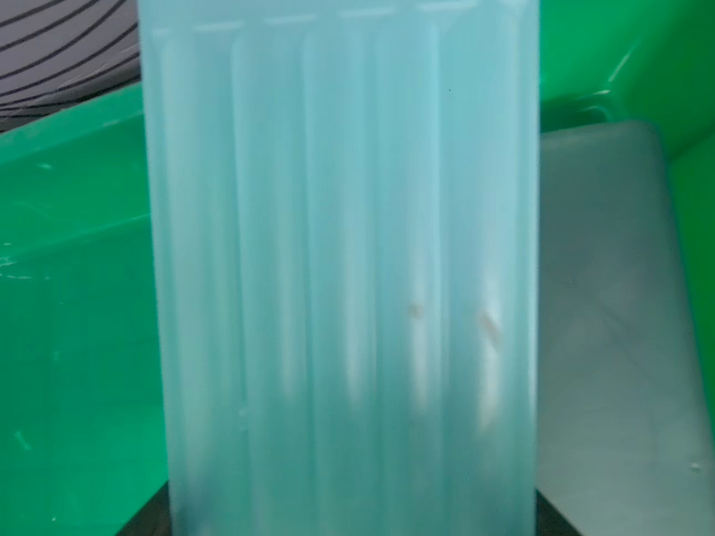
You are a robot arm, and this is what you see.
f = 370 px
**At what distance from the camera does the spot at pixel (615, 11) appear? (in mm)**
Around 115 millimeters

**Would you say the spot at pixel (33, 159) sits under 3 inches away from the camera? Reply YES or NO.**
NO

